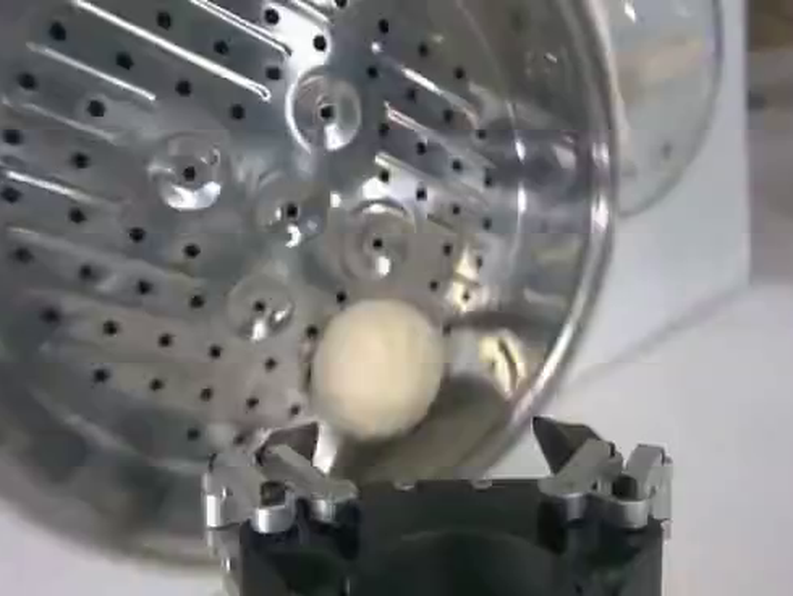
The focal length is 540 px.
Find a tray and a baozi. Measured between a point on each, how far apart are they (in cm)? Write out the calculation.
Tray: at (173, 243), depth ≈ 24.8 cm
Baozi: at (379, 368), depth ≈ 27.4 cm
Offset in the image plane ≈ 11.2 cm
Depth offset = 27.4 - 24.8 = 2.6 cm
Straight-line distance = sqrt(offset in the image plane^2 + depth offset^2) = sqrt(11.2^2 + 2.6^2) = 11.5 cm
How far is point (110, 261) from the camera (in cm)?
23.9
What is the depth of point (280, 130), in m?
0.255
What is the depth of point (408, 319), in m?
0.285
